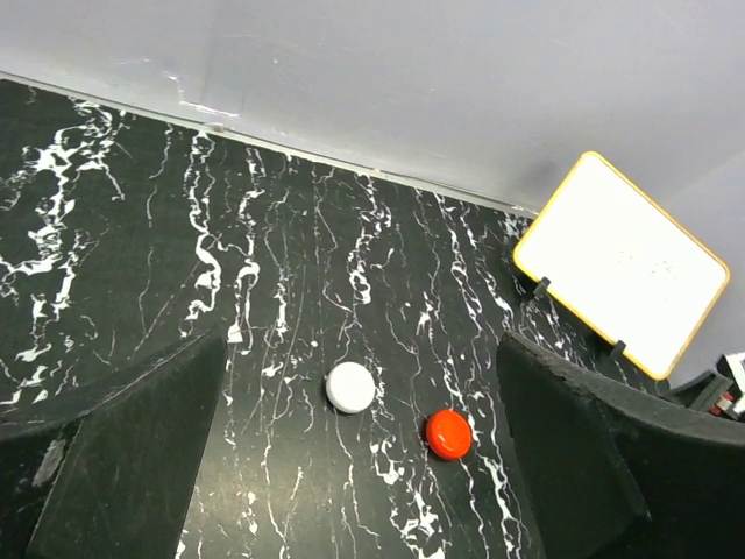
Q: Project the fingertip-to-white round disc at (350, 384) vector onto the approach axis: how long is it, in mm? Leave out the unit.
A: 126
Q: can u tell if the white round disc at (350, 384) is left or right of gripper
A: left
